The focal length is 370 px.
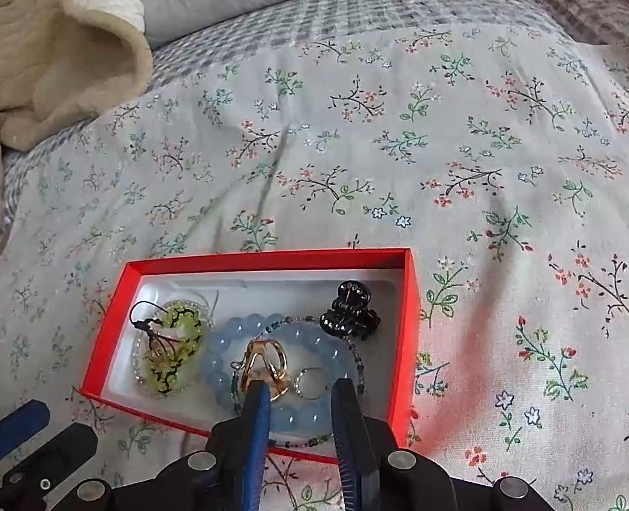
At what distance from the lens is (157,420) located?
149 mm

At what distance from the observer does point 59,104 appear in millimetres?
614

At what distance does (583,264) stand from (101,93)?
0.587 m

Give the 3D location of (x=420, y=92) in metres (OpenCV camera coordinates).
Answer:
(0.098, -0.153, 0.312)

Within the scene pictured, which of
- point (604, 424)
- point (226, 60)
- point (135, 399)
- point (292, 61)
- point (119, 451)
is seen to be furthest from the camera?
point (226, 60)

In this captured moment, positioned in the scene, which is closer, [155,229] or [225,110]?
[155,229]

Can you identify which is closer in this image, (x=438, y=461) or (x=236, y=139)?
(x=438, y=461)

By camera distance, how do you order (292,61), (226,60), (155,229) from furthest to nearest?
(226,60), (292,61), (155,229)

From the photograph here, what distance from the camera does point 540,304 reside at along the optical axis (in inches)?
6.89

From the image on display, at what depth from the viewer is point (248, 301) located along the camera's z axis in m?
0.192

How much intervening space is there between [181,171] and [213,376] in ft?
0.927

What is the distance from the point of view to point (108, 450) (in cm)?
20.6

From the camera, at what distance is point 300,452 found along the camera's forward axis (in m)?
0.127

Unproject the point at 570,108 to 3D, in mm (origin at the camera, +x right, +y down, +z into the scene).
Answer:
(230, -140, 257)

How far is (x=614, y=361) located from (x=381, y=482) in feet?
0.546

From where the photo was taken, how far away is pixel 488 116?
0.285 metres

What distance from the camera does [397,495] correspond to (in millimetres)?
65

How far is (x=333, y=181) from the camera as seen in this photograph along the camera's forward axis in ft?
0.897

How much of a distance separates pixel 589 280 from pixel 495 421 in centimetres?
10.3

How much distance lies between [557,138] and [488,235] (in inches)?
5.47

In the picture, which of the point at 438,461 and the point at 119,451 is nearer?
the point at 438,461

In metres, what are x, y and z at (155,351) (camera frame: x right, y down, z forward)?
(-0.092, 0.054, 0.194)

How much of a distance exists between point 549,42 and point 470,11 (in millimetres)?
108
